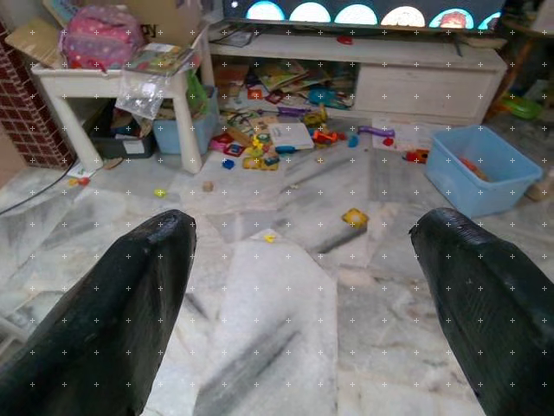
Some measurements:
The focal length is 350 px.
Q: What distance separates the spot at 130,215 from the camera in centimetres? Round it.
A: 121
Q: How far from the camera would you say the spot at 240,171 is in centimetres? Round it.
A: 137
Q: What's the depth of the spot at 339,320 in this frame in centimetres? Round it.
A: 94
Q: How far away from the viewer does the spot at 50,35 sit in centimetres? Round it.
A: 118
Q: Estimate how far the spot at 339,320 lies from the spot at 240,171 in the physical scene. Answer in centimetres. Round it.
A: 69
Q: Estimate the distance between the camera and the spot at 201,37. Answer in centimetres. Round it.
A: 131
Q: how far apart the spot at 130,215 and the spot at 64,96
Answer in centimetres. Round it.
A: 45
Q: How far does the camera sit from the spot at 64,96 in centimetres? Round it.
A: 116
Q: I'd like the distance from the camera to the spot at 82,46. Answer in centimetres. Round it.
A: 107
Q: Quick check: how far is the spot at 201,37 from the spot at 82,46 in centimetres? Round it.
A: 42
